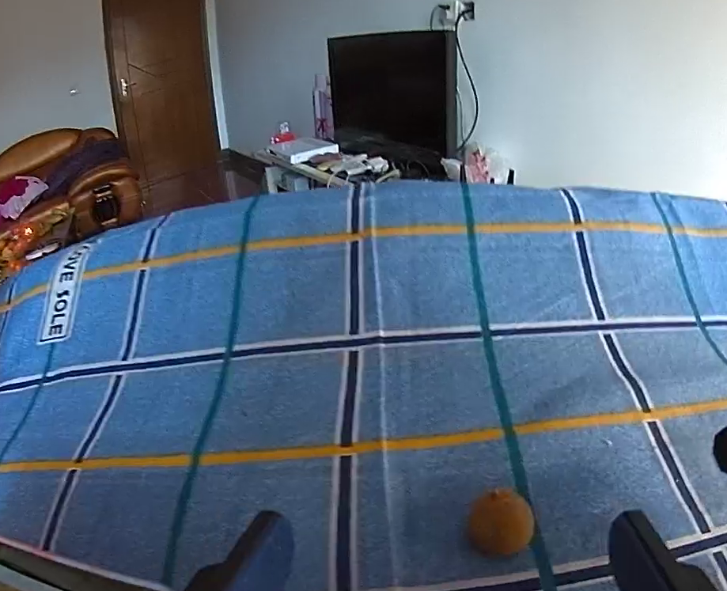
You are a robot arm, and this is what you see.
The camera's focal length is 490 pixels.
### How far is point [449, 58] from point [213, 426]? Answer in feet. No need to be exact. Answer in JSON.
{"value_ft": 5}

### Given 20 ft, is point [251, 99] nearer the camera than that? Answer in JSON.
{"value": true}

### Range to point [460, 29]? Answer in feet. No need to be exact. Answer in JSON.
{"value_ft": 5}

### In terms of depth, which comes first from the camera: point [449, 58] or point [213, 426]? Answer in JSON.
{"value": "point [213, 426]"}

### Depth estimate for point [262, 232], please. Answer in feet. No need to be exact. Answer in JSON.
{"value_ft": 1}

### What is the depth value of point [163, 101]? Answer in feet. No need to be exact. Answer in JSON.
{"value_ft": 12}

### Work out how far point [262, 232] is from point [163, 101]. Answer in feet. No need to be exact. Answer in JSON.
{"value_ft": 14}

